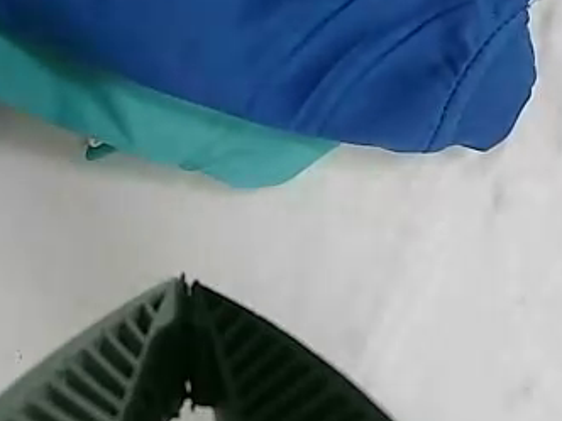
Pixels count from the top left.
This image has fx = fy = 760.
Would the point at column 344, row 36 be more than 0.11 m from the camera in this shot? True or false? True
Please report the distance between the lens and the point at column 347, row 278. Around 28.9 cm
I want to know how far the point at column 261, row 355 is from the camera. Around 11.0 cm
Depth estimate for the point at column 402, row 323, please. Around 28.5 cm
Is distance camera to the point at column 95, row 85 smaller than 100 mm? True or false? False
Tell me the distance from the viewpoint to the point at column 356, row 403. Around 9.9 cm
